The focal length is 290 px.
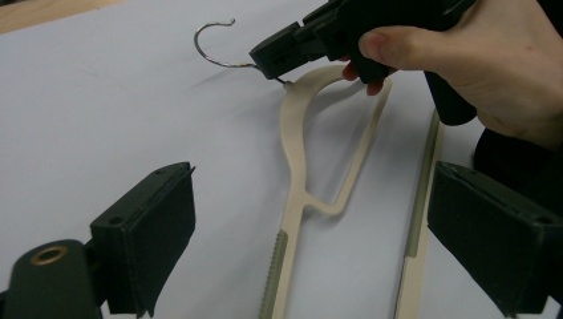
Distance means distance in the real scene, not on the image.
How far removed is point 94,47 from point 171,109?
0.363 feet

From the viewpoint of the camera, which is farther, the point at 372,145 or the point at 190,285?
the point at 372,145

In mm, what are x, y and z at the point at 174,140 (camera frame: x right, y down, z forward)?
(-77, -14, 207)

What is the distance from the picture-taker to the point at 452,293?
16.2 cm

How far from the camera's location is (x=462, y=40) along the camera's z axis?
0.140 meters

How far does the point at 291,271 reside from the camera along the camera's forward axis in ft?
0.526

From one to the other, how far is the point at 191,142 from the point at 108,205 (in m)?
0.066

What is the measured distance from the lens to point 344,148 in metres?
0.219

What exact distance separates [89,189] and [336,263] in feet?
0.512

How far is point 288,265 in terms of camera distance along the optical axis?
16.0 cm

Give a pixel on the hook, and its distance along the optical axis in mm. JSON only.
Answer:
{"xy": [206, 55], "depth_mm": 270}

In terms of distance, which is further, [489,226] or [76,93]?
[76,93]

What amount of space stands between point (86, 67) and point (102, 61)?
13 millimetres

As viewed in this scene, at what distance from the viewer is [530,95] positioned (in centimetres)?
14.5

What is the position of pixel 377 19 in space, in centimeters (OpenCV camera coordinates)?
(5.1, -7.4, 15.1)

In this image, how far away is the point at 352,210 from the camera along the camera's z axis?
0.188 meters

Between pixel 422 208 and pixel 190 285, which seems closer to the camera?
pixel 190 285

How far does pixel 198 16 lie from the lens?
30.9cm
